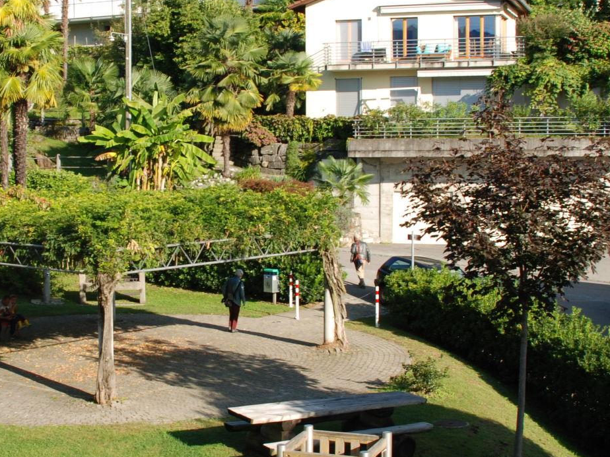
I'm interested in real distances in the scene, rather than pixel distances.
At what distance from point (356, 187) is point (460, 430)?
25.8m

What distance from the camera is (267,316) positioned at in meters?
27.1

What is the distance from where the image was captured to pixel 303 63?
46044 mm

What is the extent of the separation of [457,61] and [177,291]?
21.3 m

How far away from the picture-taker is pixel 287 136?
45850 mm

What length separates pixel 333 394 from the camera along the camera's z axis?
18354 millimetres

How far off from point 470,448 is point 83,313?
47.0 feet

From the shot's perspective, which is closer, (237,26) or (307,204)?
(307,204)

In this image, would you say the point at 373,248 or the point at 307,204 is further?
the point at 373,248

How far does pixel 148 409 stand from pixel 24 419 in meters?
2.11

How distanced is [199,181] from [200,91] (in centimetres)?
555

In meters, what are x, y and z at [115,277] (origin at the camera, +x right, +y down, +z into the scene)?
(-3.25, 0.85, 16.97)

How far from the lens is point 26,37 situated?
27.4 m

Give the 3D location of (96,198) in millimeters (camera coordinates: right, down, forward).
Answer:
(-3886, -555, 18461)

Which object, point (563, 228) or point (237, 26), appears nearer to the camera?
point (563, 228)

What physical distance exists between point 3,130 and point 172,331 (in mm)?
12077

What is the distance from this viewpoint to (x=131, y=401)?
17598 mm

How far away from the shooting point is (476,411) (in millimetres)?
17869

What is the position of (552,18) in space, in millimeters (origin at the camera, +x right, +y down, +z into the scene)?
(11431, -9794, 48041)

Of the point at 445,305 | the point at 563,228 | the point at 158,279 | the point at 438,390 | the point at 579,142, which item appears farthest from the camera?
the point at 579,142

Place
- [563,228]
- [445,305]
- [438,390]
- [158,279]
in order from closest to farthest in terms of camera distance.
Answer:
[563,228] → [438,390] → [445,305] → [158,279]

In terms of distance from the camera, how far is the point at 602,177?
14633 millimetres

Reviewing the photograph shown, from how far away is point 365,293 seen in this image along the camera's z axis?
3175cm
